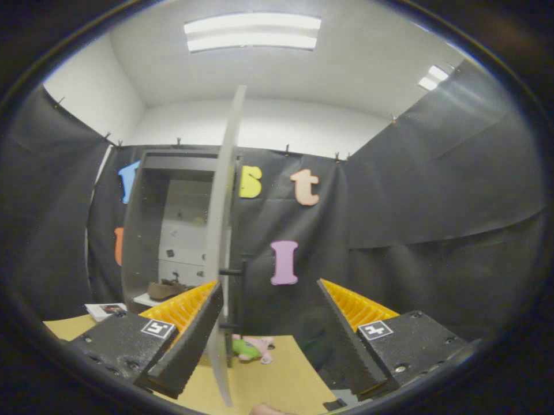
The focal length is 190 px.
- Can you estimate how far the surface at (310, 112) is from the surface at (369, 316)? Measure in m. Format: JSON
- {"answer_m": 2.422}
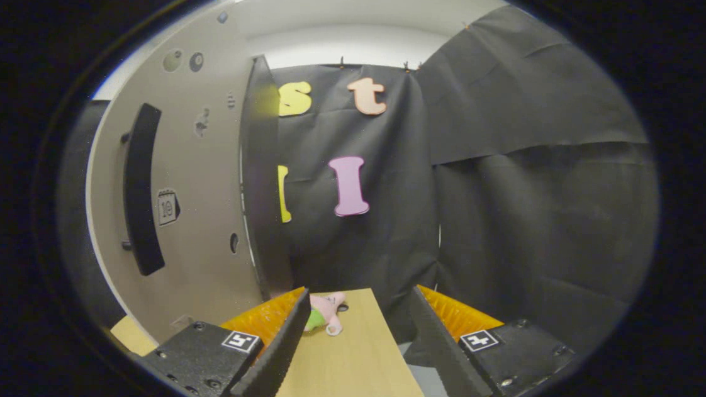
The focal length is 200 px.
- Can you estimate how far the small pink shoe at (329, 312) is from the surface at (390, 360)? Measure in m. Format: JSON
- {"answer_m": 0.303}
